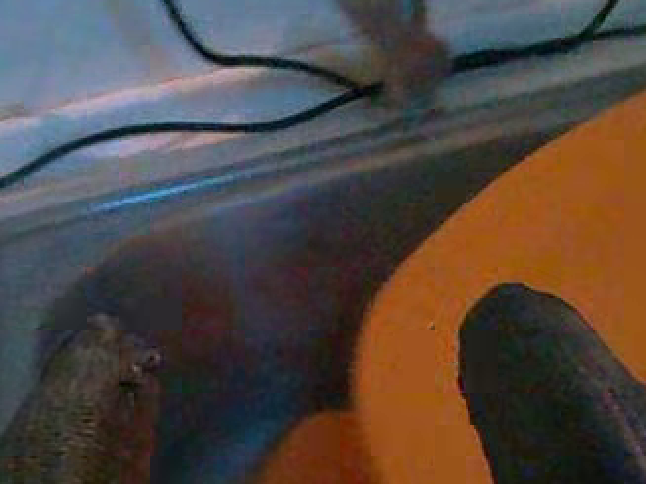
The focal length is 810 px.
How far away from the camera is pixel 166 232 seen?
0.395 metres

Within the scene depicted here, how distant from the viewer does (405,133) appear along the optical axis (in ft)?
1.498

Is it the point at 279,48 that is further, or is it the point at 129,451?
the point at 279,48

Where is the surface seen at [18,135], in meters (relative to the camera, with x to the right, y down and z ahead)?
(-0.175, -0.061, 0.450)

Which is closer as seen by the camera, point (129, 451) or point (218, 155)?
point (129, 451)

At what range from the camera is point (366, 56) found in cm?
49.5

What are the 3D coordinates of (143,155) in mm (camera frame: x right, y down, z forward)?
(-105, -50, 464)

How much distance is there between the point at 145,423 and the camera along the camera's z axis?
0.287 feet

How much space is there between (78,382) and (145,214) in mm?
328

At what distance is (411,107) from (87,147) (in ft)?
0.616

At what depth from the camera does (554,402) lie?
0.266 feet

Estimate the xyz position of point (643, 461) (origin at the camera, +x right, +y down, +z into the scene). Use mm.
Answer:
(27, 19, 69)

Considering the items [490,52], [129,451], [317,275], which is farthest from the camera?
[490,52]

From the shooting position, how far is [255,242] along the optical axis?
418mm

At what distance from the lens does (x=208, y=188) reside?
1.378ft

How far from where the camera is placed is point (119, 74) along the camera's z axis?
0.461m

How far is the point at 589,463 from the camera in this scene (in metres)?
0.073

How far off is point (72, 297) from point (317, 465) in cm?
14.9

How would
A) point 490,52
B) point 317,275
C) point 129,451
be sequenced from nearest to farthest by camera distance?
1. point 129,451
2. point 317,275
3. point 490,52

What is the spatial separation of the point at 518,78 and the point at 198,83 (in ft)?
0.646

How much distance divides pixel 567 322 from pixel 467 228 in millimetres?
180

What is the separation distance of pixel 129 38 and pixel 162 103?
4.1cm

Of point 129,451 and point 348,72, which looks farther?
point 348,72
